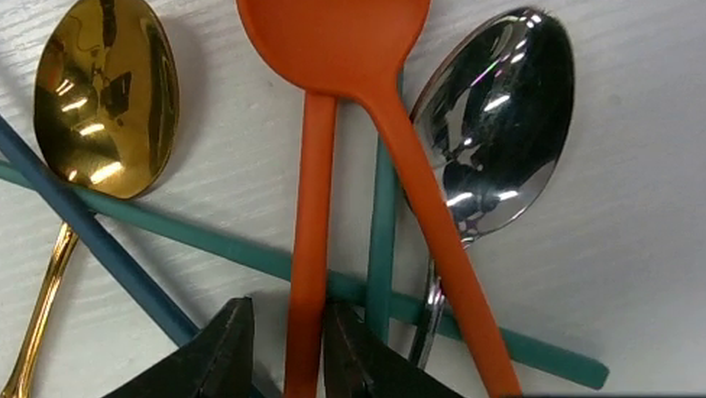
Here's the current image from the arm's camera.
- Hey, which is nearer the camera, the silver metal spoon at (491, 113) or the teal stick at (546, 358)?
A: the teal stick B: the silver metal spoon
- B
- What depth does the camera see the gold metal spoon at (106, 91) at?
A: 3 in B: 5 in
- B
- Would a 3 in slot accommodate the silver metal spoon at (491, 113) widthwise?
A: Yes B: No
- A
